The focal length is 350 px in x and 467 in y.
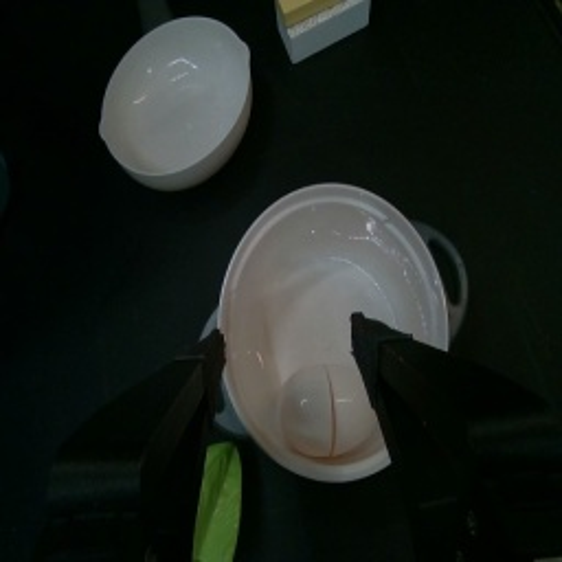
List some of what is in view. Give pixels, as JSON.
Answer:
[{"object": "white pot", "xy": [341, 319]}, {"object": "white bowl", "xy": [176, 99]}]

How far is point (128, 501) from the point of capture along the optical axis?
0.225 ft

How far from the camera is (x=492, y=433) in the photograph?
7.2 centimetres

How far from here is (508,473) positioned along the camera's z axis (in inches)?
2.81

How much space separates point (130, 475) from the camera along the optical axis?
2.72 inches

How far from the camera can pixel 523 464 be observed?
71 mm
